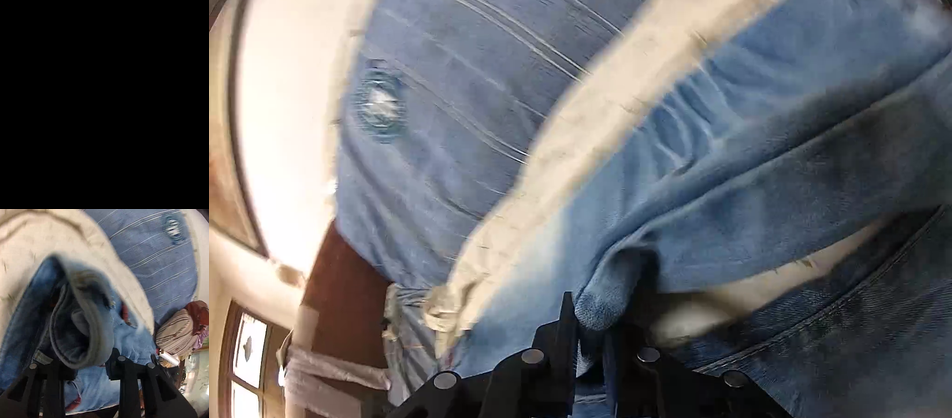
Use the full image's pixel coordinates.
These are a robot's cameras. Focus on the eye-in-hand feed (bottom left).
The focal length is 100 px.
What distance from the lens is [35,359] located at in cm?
8.1

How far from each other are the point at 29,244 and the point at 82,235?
14.7cm

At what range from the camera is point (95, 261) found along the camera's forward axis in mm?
209

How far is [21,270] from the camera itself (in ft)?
0.272

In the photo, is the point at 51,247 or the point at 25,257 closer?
the point at 25,257

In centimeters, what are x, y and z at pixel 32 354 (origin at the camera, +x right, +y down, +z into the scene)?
(-7.7, 4.6, 8.1)

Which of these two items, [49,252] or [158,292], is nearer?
[49,252]

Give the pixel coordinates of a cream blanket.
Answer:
[8,281]

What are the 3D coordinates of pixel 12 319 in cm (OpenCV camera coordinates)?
(-9.6, 0.6, 7.0)

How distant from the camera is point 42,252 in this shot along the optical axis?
0.350ft

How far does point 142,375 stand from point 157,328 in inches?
28.19

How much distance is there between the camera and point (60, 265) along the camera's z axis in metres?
0.129

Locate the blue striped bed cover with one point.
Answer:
(153,257)

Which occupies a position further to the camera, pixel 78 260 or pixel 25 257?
pixel 78 260

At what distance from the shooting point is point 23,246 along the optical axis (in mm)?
81

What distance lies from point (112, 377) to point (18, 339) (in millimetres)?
100

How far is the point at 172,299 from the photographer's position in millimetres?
516

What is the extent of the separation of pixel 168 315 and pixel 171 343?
0.641 feet

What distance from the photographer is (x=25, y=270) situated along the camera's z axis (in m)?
0.087
